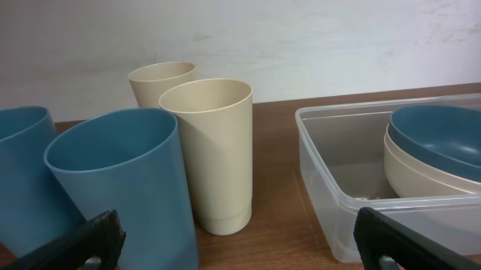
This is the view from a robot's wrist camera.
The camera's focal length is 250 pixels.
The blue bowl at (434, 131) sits 34.8 cm from the camera.
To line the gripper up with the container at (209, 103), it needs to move 3.8 cm to the left.
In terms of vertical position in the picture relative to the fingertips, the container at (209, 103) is further up.
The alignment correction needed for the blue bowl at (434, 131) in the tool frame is 27.8 cm to the right and 7.6 cm down.
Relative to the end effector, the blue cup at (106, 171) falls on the left.
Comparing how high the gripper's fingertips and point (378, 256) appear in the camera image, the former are higher.
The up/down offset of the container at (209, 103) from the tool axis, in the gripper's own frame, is 2.2 cm down.
